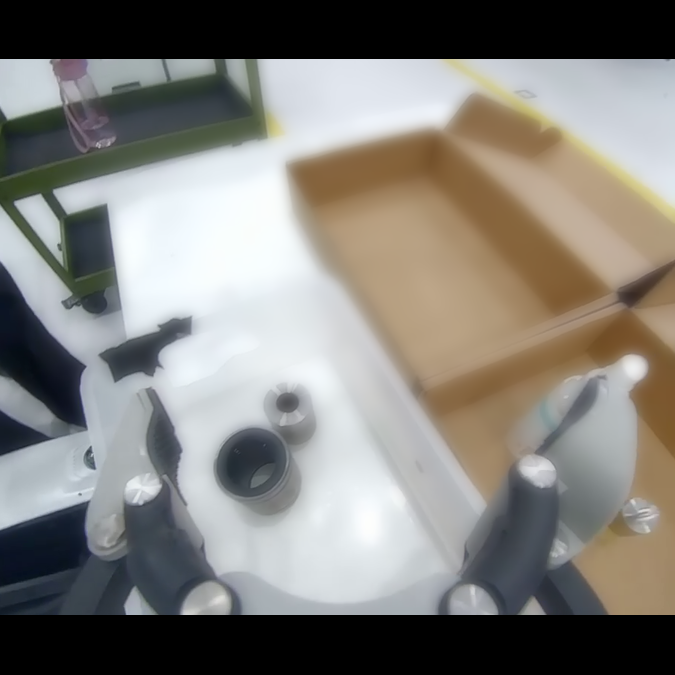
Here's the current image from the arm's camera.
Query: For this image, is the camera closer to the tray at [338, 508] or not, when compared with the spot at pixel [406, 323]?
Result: Yes.
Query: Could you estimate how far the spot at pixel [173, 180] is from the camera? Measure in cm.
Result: Somewhere near 54.8 centimetres.
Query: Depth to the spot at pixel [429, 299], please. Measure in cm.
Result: That's 39.2 centimetres.
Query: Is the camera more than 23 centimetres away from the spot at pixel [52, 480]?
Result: Yes.
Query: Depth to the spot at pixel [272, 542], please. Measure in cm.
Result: Its depth is about 26.6 centimetres.
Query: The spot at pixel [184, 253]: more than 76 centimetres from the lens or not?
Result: No.
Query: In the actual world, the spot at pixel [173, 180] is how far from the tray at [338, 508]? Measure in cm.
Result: That's roughly 51.8 centimetres.
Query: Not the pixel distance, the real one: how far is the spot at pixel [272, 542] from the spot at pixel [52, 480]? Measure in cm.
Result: Roughly 49.1 centimetres in a straight line.
